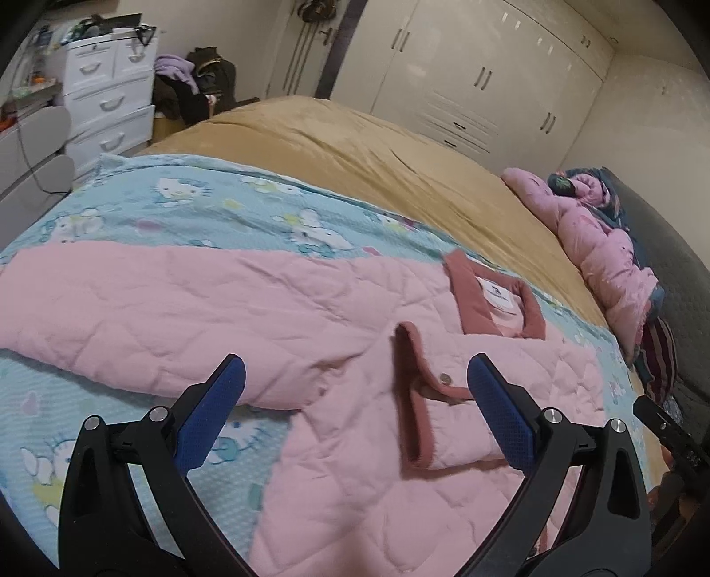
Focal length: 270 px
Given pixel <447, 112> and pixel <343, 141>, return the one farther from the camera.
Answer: pixel <447, 112>
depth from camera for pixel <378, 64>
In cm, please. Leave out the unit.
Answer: 180.7
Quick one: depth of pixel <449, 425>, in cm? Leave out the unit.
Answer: 20.3
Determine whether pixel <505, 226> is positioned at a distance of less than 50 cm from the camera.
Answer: no
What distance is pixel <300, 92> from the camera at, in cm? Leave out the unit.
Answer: 230.1
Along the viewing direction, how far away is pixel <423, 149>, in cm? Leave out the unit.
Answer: 115.5
